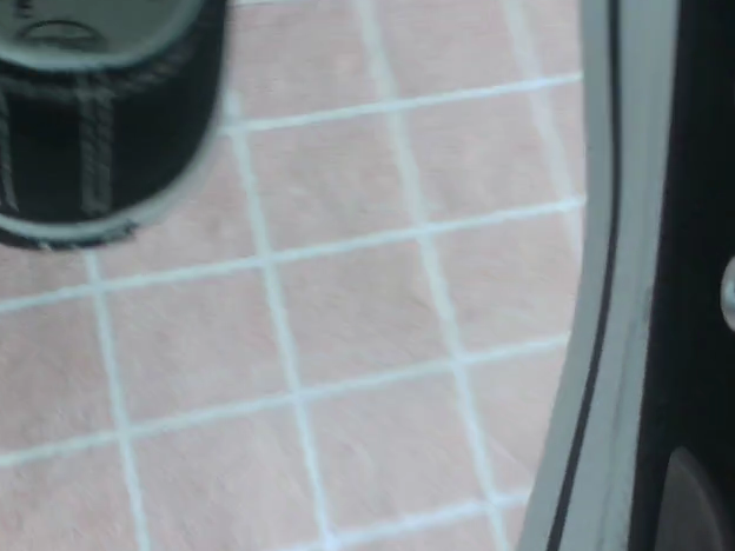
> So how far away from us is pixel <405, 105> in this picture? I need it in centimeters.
Approx. 33 centimeters
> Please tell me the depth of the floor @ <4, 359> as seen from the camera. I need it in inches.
Approx. 11 inches
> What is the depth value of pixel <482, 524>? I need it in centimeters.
Approx. 30 centimeters
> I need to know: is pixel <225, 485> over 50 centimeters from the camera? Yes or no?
No
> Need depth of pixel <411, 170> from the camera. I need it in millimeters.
Approx. 323 millimeters
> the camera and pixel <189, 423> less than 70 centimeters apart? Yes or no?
Yes
